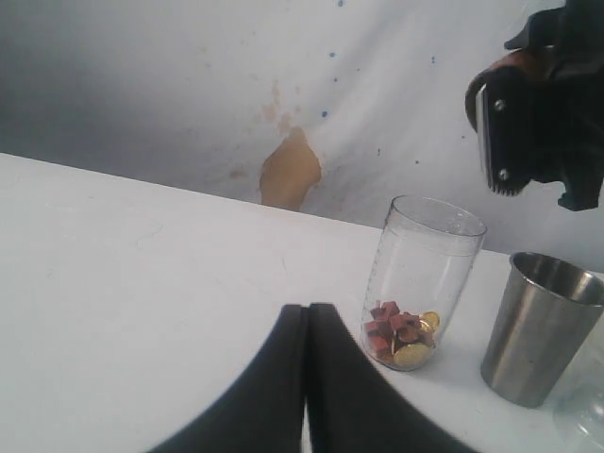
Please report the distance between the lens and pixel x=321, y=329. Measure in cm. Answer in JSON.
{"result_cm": 9.9}
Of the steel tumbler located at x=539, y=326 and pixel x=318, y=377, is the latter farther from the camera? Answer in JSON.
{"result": false}
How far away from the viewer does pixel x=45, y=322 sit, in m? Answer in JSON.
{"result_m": 0.412}
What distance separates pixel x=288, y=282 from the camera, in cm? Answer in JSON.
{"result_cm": 55.5}
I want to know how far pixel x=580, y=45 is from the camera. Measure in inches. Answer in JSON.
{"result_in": 9.1}
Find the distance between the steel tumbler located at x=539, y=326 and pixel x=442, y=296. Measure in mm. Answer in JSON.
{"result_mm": 84}
